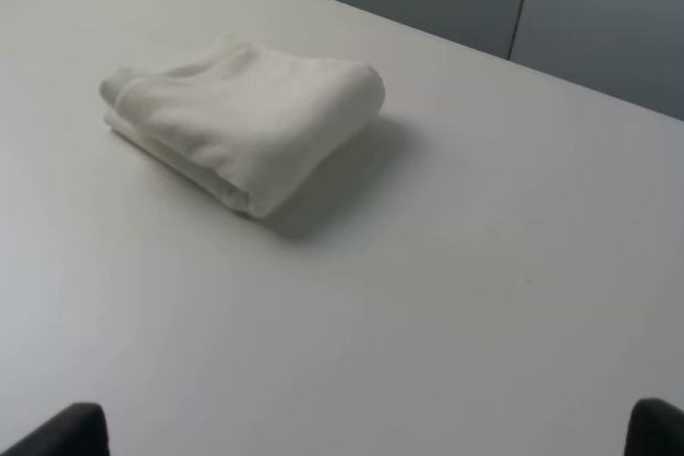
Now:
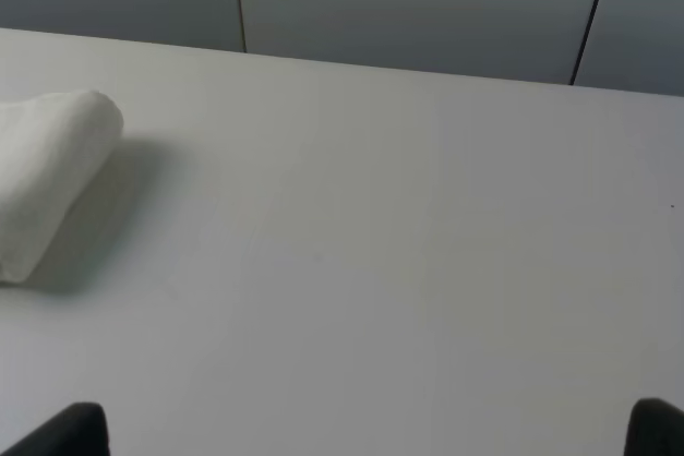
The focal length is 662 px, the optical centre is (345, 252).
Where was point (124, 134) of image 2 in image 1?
[381, 112]
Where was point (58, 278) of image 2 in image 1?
[290, 224]
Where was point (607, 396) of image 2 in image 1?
out of view
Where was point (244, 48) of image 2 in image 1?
[510, 57]
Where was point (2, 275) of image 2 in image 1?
[247, 207]
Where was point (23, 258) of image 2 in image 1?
[270, 197]
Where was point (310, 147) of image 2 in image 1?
[554, 169]
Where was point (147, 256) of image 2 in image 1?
[371, 228]
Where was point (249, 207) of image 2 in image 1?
[477, 211]
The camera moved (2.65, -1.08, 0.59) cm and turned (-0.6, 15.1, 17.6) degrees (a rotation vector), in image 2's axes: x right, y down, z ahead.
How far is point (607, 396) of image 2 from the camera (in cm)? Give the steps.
Same point in image 1: out of view, so can't triangulate
Estimated depth ≈ 42.0 cm
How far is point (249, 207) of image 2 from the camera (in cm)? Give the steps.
Same point in image 1: (477, 211)
Lens distortion: small
With the camera's turn undone = (477, 211) rotated by (0.6, -15.1, -17.6) degrees = (284, 194)
Shift in x = 284 - 249 = 35 px
Pixels from centre = 284 - 345 = -61 px
Depth = (focal length · move right - pixels from centre · move ahead) / shift = (662 · 2.65 - (-61) · 0.59) / 35 = (1754.3 - (-35.99)) / 35 = 1790.29 / 35 = 51.2 cm
